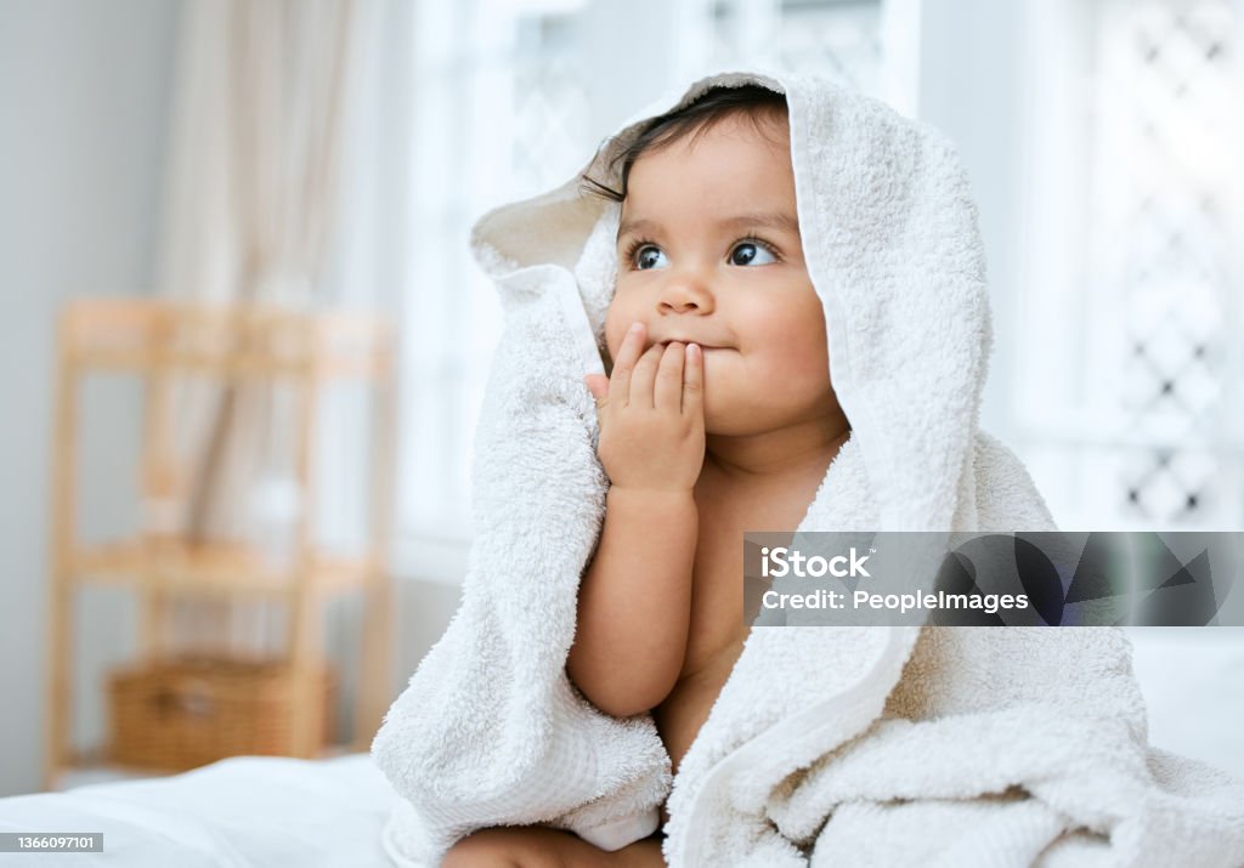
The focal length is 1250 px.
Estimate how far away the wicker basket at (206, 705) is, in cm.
211.9
